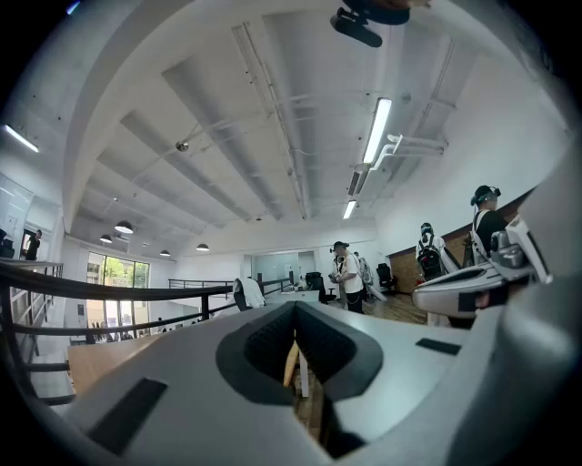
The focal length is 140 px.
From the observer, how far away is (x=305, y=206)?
423.3cm

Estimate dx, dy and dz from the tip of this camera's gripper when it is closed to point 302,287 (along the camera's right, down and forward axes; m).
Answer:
(0.285, 1.242, 3.137)

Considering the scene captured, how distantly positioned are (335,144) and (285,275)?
15.302 ft

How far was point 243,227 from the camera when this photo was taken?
550.5cm

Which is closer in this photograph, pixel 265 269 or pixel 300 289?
pixel 300 289

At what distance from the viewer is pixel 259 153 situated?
2.518 meters

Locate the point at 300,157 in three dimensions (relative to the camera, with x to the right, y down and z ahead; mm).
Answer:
(193, -1484, 2415)

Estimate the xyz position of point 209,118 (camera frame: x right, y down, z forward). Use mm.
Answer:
(-1313, -1886, 1644)

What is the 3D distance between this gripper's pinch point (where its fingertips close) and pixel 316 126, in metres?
2.567

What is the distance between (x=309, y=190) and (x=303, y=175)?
0.818 metres

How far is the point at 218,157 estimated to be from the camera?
2522 millimetres

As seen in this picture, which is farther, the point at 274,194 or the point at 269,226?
the point at 269,226

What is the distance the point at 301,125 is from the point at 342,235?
401.9 cm

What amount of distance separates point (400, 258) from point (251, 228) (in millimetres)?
5456

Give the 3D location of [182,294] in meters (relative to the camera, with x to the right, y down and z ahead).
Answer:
(-0.792, 0.439, 0.807)

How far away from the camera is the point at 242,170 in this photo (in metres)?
2.845

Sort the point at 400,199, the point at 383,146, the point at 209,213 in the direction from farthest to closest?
the point at 209,213, the point at 400,199, the point at 383,146

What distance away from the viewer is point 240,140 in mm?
2183

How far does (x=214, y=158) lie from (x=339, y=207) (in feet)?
13.094

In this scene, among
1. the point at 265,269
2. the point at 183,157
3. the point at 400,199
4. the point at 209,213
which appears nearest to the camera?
the point at 183,157

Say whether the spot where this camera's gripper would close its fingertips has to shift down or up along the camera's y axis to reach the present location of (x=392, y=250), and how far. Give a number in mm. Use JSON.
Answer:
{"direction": "down", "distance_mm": 478}

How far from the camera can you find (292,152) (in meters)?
2.296

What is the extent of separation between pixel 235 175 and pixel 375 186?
352.2cm

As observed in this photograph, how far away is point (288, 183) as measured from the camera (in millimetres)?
3483

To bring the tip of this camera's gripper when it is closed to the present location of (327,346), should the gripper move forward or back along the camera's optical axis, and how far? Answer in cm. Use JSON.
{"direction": "back", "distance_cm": 4.7}

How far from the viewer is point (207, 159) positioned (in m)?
2.522

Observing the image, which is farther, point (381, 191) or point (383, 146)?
point (381, 191)
